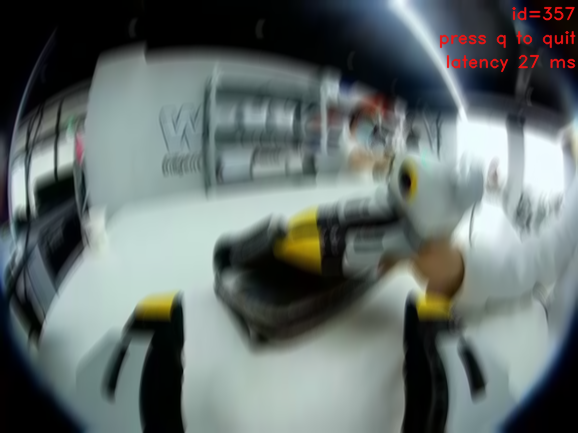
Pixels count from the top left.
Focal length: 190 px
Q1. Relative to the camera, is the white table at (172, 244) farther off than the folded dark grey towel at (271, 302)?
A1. Yes

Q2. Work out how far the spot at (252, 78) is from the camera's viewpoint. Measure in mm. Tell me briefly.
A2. Around 2296 mm.

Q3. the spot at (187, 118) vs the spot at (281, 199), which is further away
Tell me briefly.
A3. The spot at (187, 118) lies farther out.

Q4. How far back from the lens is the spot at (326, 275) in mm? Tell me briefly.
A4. That's 199 mm.

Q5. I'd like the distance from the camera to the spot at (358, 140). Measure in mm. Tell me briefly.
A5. Maybe 1604 mm.

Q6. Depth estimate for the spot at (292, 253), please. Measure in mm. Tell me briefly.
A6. 170 mm from the camera.

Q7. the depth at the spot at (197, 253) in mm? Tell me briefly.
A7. That's 324 mm.

